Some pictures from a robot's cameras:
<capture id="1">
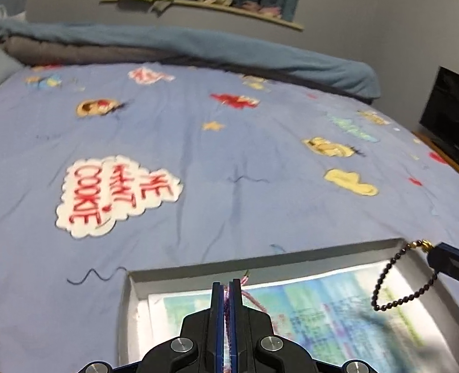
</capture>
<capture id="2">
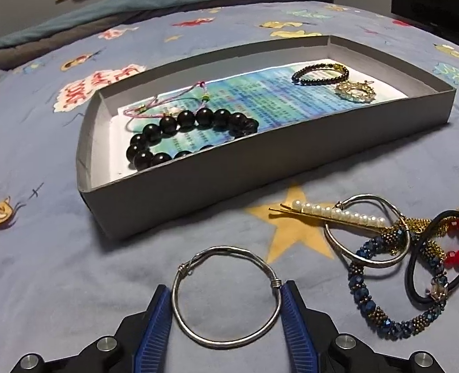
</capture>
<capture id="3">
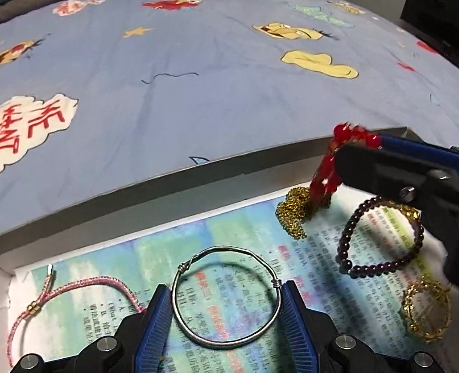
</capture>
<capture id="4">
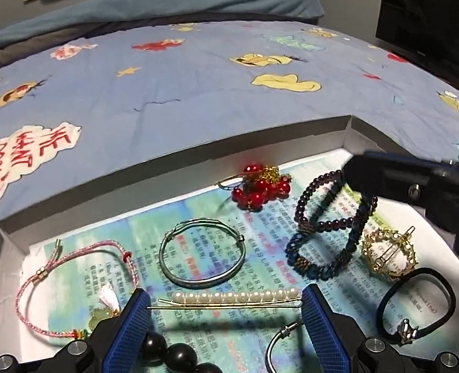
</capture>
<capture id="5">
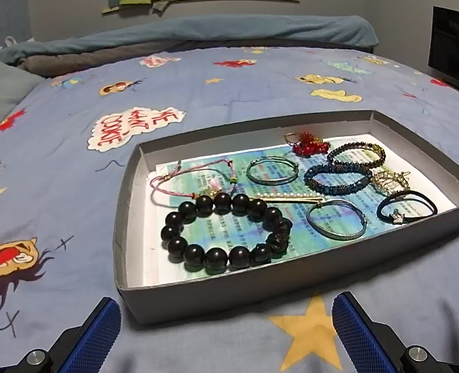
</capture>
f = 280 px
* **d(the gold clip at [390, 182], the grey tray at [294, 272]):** 167 millimetres
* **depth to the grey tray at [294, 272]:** 138 millimetres
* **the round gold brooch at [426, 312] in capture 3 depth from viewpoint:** 116 millimetres
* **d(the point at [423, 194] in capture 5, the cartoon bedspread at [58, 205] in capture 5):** 361 millimetres
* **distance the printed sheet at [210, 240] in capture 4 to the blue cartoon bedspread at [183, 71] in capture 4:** 341 millimetres
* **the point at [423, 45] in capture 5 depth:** 1365 millimetres
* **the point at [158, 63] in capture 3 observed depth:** 281 millimetres
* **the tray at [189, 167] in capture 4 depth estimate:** 182 millimetres
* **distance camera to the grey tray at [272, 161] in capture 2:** 146 millimetres
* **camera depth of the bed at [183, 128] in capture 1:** 490 millimetres
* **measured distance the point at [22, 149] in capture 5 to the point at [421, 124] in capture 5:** 672 millimetres
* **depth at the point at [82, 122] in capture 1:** 454 millimetres
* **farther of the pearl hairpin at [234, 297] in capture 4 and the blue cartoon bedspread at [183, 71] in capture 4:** the blue cartoon bedspread
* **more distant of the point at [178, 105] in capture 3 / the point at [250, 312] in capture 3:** the point at [178, 105] in capture 3
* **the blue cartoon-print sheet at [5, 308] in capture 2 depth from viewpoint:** 102 millimetres
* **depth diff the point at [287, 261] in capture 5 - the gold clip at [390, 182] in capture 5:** -107 millimetres
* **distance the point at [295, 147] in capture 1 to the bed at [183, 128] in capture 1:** 213 millimetres
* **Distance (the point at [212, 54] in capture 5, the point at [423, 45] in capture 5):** 1534 millimetres
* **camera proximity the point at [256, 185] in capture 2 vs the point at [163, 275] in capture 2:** the point at [163, 275] in capture 2
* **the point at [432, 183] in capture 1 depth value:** 541 millimetres
